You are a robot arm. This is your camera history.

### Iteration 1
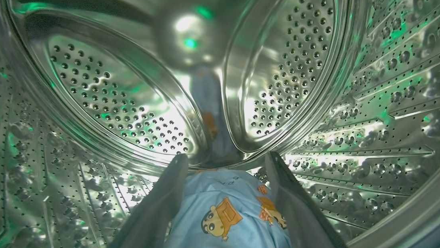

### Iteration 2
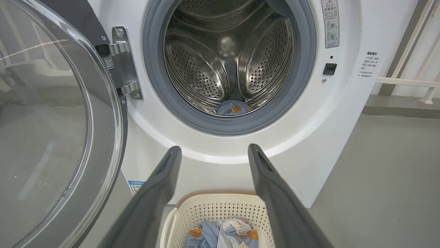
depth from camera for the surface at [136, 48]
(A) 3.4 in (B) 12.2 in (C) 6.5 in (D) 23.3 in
B

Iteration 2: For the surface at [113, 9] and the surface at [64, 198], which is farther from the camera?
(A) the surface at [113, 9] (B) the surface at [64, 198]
A

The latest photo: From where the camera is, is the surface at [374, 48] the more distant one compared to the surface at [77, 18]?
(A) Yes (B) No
A

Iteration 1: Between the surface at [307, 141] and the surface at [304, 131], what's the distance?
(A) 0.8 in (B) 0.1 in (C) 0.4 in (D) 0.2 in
A

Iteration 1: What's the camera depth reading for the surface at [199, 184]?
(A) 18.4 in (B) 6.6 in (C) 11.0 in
C

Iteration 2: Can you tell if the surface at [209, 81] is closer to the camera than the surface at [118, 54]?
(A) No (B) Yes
A

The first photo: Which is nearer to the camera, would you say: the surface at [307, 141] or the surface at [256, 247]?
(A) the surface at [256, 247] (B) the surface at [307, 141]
A

